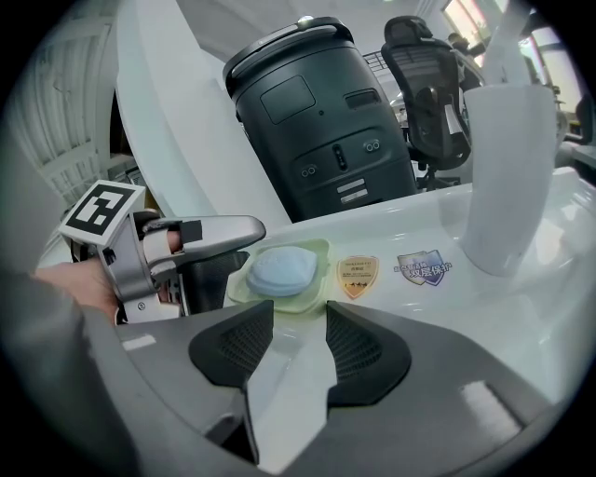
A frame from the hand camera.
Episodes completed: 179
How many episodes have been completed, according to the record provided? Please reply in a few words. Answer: 179 episodes
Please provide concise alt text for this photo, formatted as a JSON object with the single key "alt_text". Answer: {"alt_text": "Fisheye view past dark gripper jaws of a pale blue object in a light green dish on a glossy white surface, with an office chair in the background."}
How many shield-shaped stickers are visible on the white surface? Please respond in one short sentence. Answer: There are two shield-shaped stickers on the white surface.
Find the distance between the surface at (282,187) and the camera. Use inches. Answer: 20.3in
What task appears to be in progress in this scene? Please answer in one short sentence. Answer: Grippers appear to be handling a pale blue, soap-like object in a light green dish.
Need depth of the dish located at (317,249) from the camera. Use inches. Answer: 6.1in
